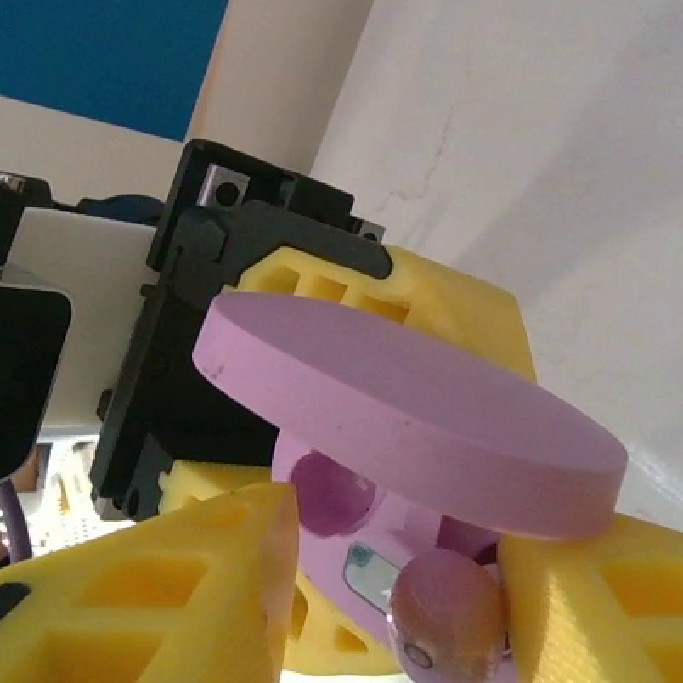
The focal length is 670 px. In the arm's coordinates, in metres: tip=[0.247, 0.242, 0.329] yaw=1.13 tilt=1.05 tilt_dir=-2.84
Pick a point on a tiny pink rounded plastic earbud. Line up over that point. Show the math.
Tiny pink rounded plastic earbud: pixel (447, 607)
Where the gripper would land: (437, 510)
Error right in the image ≈ 0.012 m
Error up in the image ≈ -0.009 m
Image right, in the arm's axes = (cos(yaw), sin(yaw)) = (cos(1.13), sin(1.13)) = (0.427, 0.904)
Image up, in the arm's axes = (-sin(yaw), cos(yaw)) = (-0.904, 0.427)
Move = error right · image right + error up · image up = 0.012 · (0.427, 0.904) + (-0.009) · (-0.904, 0.427) = (0.013, 0.007) m
New position = tip + move = (0.247, 0.242) + (0.013, 0.007) = (0.260, 0.249) m
Distance to move = √(0.013² + 0.007²) = 0.015 m
Lined up before moving (within 0.02 m)? 0.015 < 0.02, so yes
